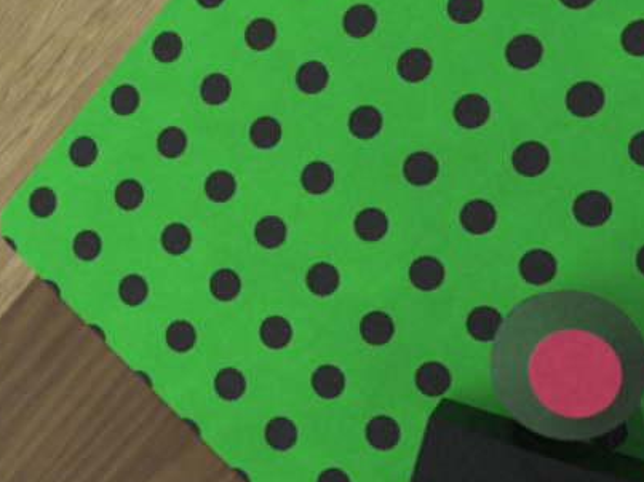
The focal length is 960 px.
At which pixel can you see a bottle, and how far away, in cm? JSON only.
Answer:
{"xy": [569, 364], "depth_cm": 34.2}

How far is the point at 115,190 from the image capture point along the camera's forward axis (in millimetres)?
548

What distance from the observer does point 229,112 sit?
538 millimetres

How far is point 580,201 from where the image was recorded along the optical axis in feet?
1.637

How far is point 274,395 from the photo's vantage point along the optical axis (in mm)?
523

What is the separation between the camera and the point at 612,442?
48.9 cm

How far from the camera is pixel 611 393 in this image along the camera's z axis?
0.338m
